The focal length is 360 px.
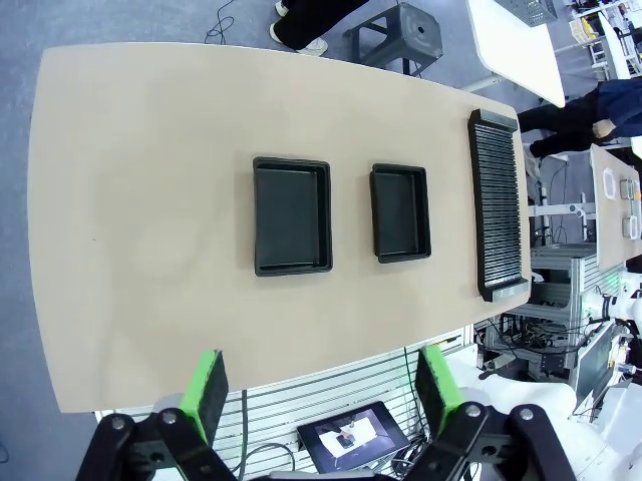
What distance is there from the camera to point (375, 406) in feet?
2.845

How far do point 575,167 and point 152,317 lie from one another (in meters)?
3.801

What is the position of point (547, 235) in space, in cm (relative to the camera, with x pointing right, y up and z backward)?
(181.6, 7.7, -251.6)

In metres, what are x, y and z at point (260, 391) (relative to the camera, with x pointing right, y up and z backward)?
(-0.134, -0.320, -0.744)

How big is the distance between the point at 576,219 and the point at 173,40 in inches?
138.43

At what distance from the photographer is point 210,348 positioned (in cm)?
55.4

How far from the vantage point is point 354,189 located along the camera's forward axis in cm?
67.5

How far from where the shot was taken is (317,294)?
64.4cm

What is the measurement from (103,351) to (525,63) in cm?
142.4

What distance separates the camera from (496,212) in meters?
0.852

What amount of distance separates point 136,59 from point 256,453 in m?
0.836

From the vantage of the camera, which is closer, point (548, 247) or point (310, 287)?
point (310, 287)

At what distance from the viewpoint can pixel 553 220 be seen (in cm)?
263.2

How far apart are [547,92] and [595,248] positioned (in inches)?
42.83

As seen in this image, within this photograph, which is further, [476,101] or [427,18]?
[427,18]

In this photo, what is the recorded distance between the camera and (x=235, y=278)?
1.883 ft

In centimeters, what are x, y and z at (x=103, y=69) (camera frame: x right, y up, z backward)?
(-34.7, 28.1, -45.6)

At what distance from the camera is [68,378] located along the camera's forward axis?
44.1 centimetres

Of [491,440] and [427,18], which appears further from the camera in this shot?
[427,18]

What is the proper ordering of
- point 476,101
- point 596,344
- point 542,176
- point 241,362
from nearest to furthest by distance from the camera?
point 241,362 < point 476,101 < point 596,344 < point 542,176

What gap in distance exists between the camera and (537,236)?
2.398 m

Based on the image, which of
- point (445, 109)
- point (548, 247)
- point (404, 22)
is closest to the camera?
point (445, 109)

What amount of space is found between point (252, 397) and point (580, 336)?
1623 millimetres
